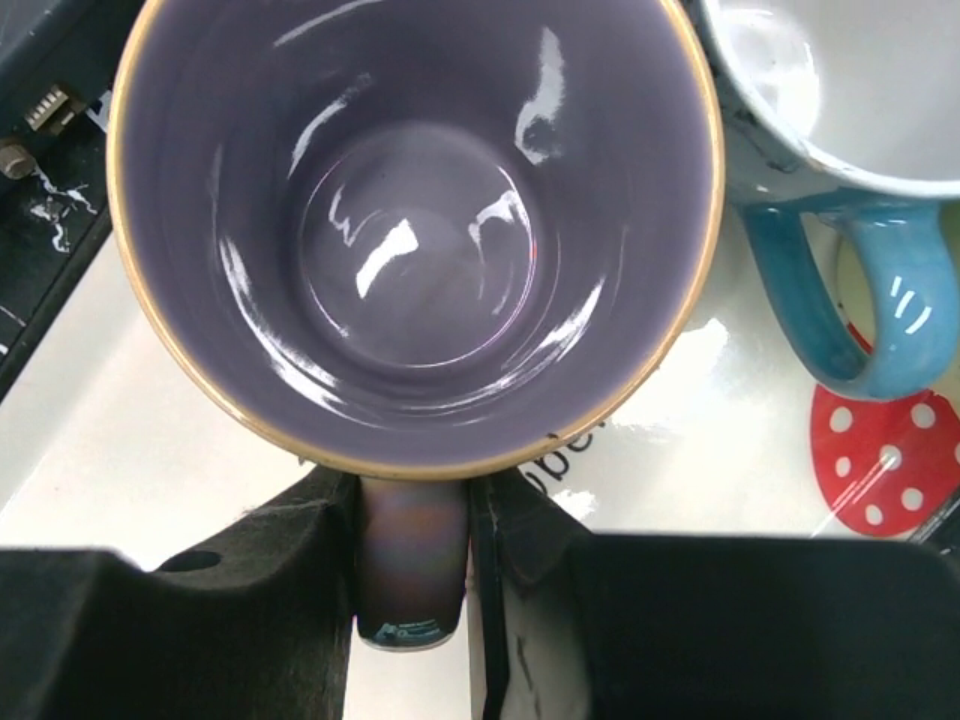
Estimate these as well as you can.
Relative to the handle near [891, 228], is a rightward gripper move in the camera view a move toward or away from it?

Toward.

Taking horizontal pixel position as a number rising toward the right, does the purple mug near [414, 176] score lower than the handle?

Yes.

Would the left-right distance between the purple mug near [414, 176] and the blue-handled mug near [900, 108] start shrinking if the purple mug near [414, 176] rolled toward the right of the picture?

Yes.

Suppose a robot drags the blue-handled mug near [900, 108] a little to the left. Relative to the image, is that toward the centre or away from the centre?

Toward the centre.

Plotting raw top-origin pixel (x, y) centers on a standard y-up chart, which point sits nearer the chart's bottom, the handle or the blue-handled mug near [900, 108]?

The blue-handled mug.

